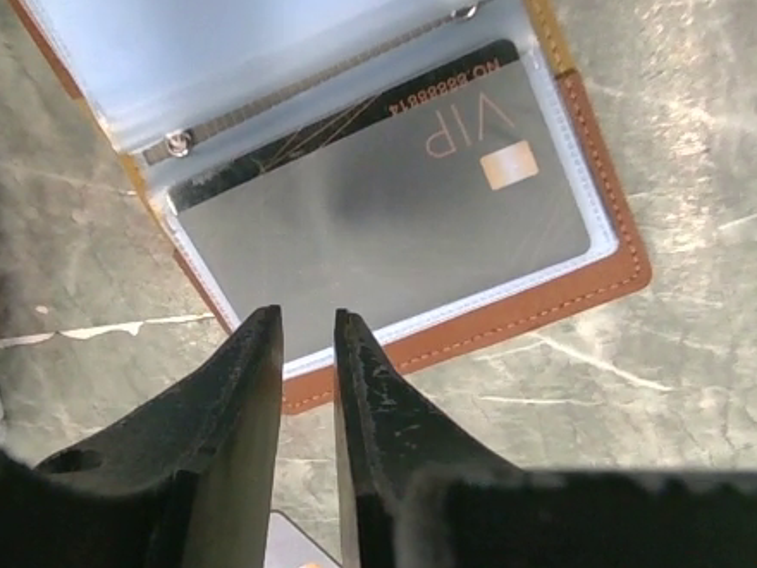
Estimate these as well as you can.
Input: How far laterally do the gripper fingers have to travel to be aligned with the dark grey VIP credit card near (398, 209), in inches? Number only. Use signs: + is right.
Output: +0.8
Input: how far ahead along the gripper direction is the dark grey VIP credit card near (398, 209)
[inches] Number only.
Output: 1.3
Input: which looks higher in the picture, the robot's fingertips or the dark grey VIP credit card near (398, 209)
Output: the dark grey VIP credit card near (398, 209)
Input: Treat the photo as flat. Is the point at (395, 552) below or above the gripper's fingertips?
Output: below
